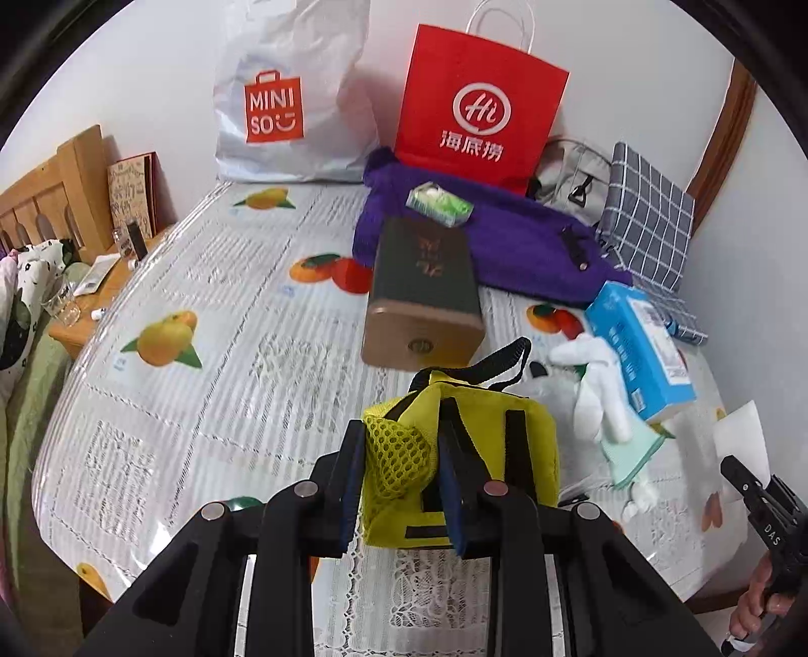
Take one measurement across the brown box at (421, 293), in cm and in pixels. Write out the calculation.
True span ≈ 7.6 cm
Edge pixels: (371, 287), (479, 302)
Apparent span = sqrt((479 - 371)^2 + (302 - 287)^2) = 109 px
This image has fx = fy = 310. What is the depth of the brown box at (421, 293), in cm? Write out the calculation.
Distance = focal length * true span / apparent span = 310 * 7.6 / 109 = 21.6 cm
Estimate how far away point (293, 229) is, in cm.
32.5
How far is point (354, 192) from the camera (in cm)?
40.2
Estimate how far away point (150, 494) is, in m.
0.142
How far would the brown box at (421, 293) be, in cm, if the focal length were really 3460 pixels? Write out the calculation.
Distance = focal length * true span / apparent span = 3460 * 7.6 / 109 = 241.2 cm
